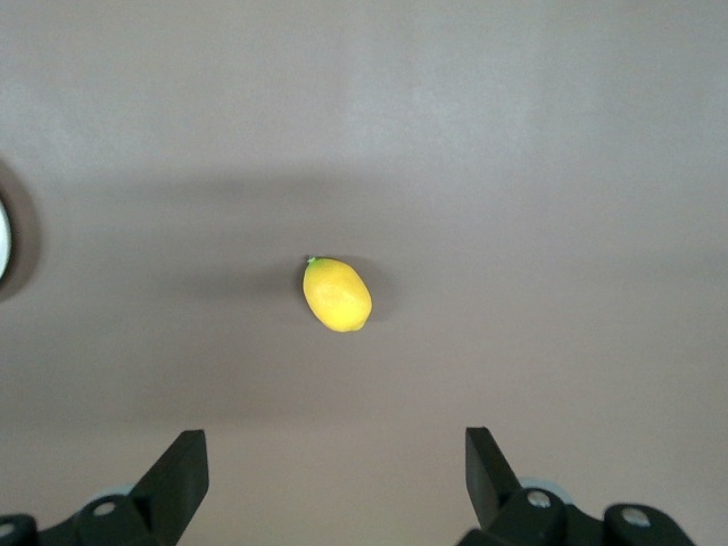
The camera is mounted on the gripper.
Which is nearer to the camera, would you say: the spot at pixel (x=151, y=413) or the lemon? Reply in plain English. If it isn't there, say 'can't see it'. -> Measured from the camera, the closer of the spot at pixel (x=151, y=413) and the lemon is the lemon.
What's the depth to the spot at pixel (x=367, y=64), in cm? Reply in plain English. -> Relative to the camera, the spot at pixel (x=367, y=64) sits at a depth of 44.1 cm.
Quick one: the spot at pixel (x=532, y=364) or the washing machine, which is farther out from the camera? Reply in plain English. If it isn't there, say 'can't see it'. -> can't see it
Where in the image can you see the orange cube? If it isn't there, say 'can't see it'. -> can't see it
